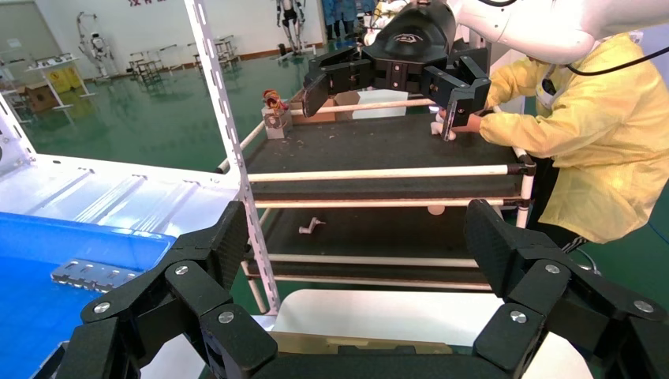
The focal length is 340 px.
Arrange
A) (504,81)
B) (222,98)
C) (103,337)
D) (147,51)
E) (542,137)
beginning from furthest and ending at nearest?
1. (147,51)
2. (504,81)
3. (542,137)
4. (222,98)
5. (103,337)

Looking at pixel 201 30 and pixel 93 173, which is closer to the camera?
pixel 201 30

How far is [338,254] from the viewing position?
4.674 ft

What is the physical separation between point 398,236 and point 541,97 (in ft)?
2.480

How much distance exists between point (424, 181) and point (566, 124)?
1.473 feet

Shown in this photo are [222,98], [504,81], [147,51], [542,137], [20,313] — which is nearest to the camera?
[20,313]

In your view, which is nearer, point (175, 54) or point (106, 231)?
point (106, 231)

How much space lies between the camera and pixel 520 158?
41.97 inches

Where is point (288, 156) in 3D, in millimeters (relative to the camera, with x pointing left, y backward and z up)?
(194, -1419, 152)

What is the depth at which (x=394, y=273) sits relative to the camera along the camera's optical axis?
133.1cm

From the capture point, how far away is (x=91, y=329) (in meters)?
0.085

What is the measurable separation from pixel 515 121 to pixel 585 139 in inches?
8.01

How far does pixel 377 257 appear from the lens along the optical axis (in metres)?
1.363

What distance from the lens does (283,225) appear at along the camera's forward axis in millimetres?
1629

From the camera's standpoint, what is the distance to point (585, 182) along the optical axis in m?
1.174

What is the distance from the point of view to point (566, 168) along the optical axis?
1225mm

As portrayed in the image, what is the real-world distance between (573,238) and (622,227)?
6.25 inches

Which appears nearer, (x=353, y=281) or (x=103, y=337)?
(x=103, y=337)

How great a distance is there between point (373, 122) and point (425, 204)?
65.1 cm

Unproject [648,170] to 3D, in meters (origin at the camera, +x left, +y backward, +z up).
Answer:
(-1.028, -1.118, 0.075)

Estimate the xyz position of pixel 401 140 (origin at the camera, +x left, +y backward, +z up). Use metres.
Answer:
(-0.270, -1.409, 0.216)

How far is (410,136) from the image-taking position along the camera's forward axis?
4.688 ft

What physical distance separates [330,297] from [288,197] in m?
0.520
